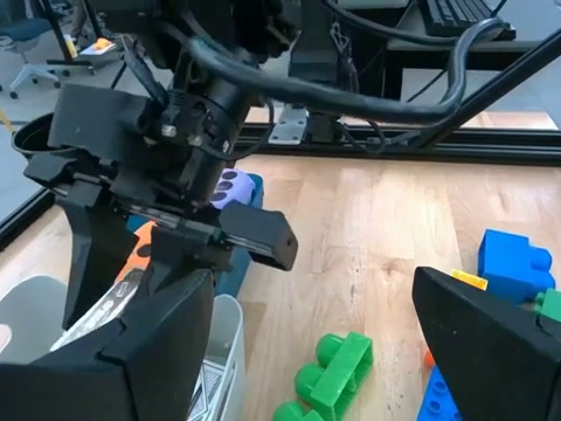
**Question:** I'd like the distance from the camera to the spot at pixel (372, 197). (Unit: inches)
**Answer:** Around 19.4 inches.

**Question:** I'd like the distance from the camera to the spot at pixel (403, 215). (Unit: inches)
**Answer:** Around 18.1 inches.

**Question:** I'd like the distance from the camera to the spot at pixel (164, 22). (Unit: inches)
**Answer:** Around 7.5 inches.

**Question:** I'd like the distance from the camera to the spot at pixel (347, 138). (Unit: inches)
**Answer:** Around 22.1 inches.

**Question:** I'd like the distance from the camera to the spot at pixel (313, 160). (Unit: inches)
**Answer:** Around 22.5 inches.

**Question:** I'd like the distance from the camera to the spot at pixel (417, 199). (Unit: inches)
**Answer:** Around 19.0 inches.

